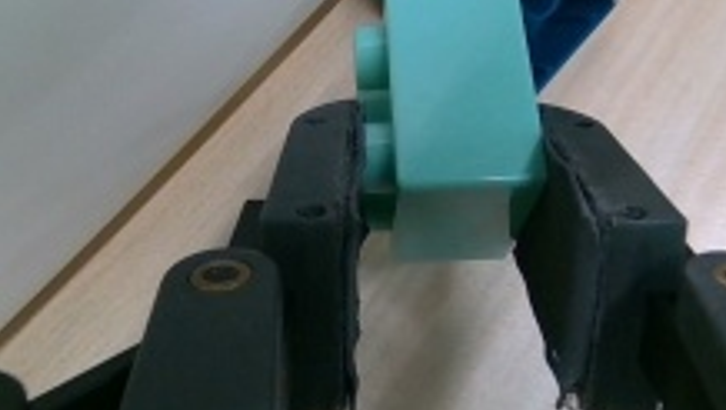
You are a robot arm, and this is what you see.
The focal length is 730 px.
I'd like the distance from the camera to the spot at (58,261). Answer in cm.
11.6

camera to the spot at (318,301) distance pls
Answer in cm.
7.6

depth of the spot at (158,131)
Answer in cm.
11.5

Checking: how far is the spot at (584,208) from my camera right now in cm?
7.3

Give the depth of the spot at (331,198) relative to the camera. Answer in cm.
7.6

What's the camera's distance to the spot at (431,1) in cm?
8.6

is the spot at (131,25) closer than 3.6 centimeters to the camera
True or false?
False.

